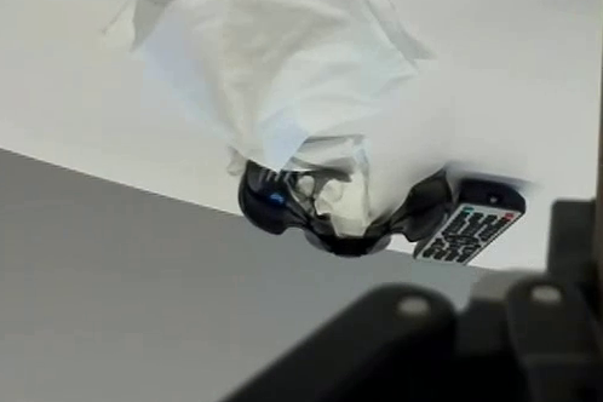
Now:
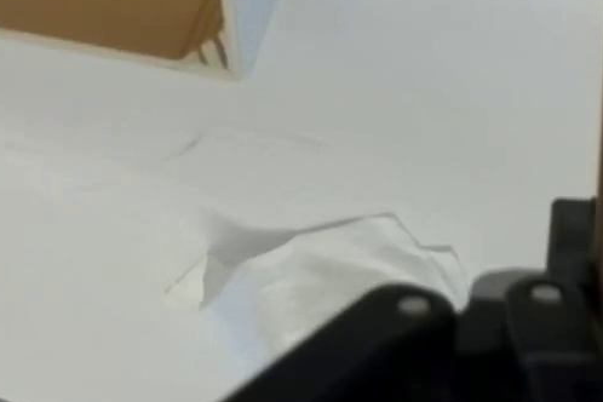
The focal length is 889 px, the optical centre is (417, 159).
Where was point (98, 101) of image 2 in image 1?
out of view
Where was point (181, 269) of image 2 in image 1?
[111, 10]
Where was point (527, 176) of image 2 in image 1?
out of view
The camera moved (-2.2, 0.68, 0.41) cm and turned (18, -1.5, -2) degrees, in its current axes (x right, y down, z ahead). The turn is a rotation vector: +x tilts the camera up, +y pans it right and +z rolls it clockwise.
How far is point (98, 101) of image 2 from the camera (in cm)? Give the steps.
Same point in image 1: out of view, so can't triangulate
Depth ≈ 35.0 cm
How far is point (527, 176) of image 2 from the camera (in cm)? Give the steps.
Same point in image 1: out of view, so can't triangulate
Depth ≈ 34.7 cm
